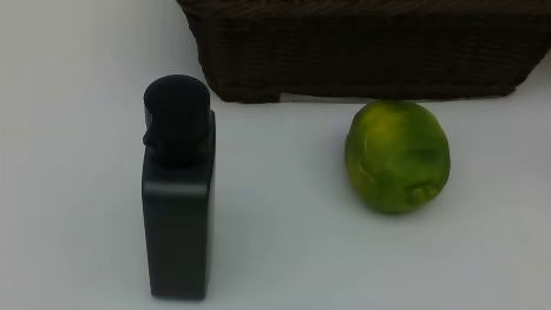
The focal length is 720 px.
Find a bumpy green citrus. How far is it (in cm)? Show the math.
Position in the image: (398, 145)
Opposite edges: (397, 101), (397, 212)
Apparent size = 212 − 101 = 111 px
Physical size ≈ 7.1 cm
Distance from the camera = focal length × physical size / apparent size = 720 × 7.1 / 111 = 46.1 cm
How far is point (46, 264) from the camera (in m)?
0.447
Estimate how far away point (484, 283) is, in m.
0.451
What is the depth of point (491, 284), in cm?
45.2
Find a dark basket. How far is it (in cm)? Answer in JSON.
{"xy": [338, 30], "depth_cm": 47.4}
